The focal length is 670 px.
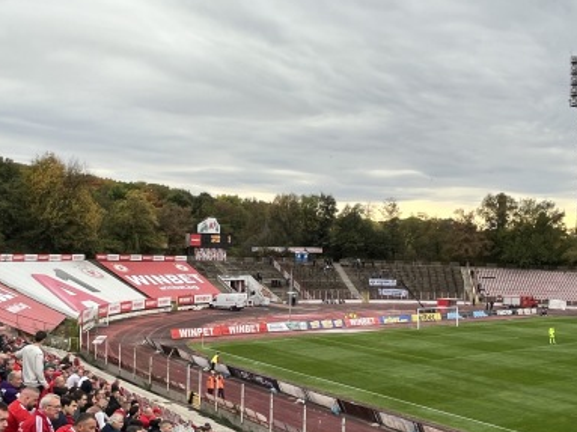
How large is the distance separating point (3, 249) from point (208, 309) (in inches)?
1057

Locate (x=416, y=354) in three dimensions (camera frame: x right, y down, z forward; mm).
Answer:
(8592, 9337, 44975)

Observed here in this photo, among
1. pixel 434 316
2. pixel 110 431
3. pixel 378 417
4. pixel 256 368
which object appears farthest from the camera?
pixel 434 316

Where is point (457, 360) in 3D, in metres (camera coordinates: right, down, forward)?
(10.72, 9.22, 42.61)

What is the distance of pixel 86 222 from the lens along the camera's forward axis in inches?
3081

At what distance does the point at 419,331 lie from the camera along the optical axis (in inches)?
2218

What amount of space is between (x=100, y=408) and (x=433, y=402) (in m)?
22.2

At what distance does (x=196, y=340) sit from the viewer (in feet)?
164

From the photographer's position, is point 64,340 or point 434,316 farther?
point 434,316

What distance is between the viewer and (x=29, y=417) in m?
7.77

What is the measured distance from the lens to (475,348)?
47470mm

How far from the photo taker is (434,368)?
40168 mm

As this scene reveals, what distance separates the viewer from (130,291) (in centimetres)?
6827

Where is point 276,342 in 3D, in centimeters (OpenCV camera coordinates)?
(-91, 952, 5004)

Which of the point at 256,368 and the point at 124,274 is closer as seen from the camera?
the point at 256,368

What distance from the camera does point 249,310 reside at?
70.6m

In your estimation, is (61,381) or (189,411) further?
(189,411)

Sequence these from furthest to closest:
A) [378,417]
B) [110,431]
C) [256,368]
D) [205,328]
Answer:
[205,328]
[256,368]
[378,417]
[110,431]

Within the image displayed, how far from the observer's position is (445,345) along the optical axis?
48872 mm

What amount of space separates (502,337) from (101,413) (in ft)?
151

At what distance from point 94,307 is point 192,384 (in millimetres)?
19844

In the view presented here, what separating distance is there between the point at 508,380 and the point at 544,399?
4.47m

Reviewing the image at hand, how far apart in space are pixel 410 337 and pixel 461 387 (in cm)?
1796
